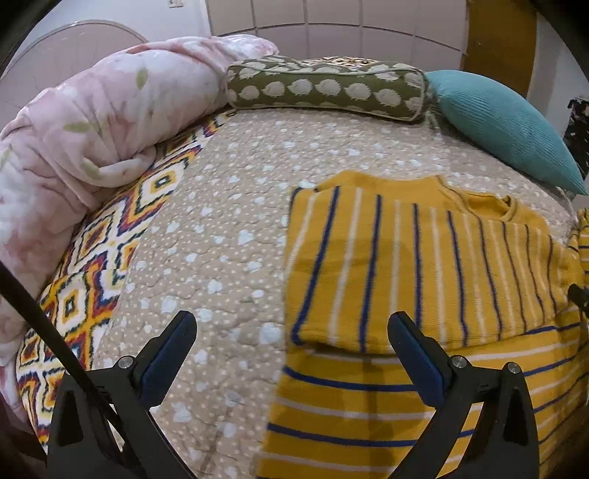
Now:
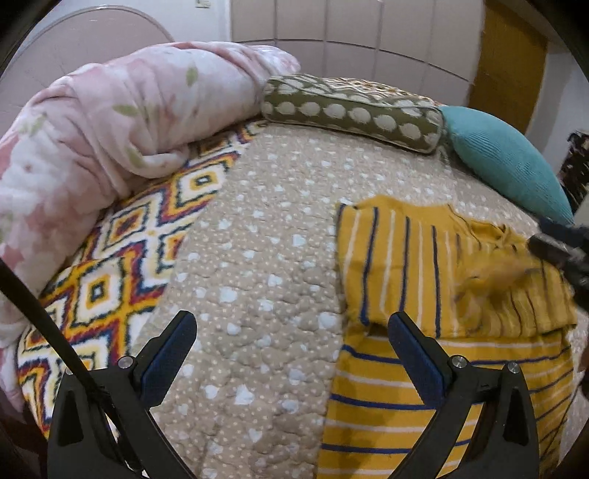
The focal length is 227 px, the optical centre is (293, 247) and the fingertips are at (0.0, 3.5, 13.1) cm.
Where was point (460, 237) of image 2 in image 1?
[453, 216]
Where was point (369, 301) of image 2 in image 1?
[310, 313]
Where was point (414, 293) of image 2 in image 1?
[384, 293]
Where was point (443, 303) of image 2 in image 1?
[426, 302]
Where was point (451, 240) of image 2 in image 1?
[439, 220]
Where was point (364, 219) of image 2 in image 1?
[320, 203]
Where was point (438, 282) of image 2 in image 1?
[421, 275]
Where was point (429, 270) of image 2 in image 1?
[408, 261]
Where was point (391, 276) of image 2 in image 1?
[351, 274]
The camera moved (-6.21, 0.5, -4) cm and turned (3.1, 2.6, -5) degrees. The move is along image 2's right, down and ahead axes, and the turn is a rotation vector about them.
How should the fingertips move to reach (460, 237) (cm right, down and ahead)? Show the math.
Same point in image 1: (453, 216)
Lens distortion: too large to triangulate
Depth ≈ 23.7 cm
Right of the camera ≈ 21.8 cm
Down from the camera ≈ -1.3 cm
Offset = (right, down, depth) - fingertips = (21.8, -1.3, 23.7) - (0.0, 3.5, 13.1) = (21.8, -4.8, 10.6) cm
Between the fingers? no
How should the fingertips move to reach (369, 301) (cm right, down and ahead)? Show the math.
Same point in image 1: (310, 313)
Lens distortion: small
Without the rotation = (310, 313) rotated by (-3.1, -2.6, 5) degrees = (293, 327)
Shift in x = 293 - 369 = -76 px
Pixels from centre = 293 - 293 = 0 px
Depth = (focal length × move right - pixels from centre × move ahead) / shift = (227 × (-6.21) - 0 × (-4)) / (-76) = (-1409.67 - 0) / (-76) = -1409.67 / (-76) = 18.5 cm
Right of the camera ≈ 6.7 cm
Down from the camera ≈ 4.7 cm
Offset = (right, down, depth) - fingertips = (6.7, 4.7, 18.5) - (0.0, 3.5, 13.1) = (6.7, 1.2, 5.4) cm
Between the fingers? no
